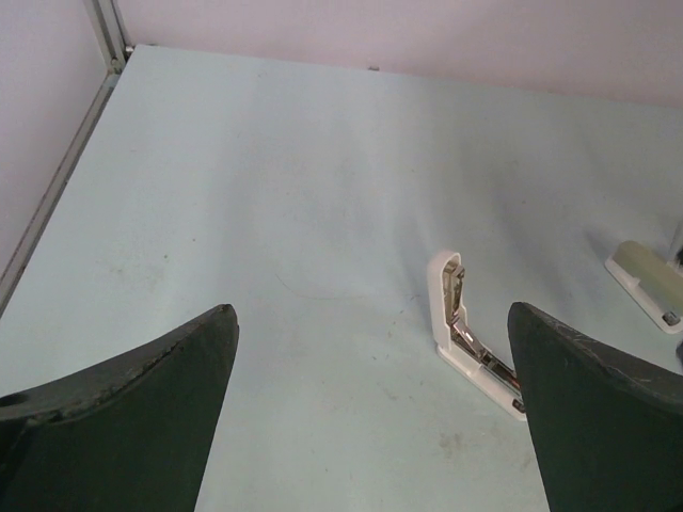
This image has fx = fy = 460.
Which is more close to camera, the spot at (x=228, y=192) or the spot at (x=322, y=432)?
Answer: the spot at (x=322, y=432)
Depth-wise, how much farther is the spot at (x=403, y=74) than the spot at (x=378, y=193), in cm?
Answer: ~14.6cm
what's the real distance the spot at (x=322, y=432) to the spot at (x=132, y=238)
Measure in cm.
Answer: ~27.1cm
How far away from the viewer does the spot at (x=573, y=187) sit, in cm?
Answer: ~58.0cm
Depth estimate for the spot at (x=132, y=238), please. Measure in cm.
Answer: ~47.8cm
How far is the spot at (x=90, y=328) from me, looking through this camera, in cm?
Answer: ~42.0cm
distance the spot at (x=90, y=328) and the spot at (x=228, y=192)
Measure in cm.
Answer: ~19.4cm
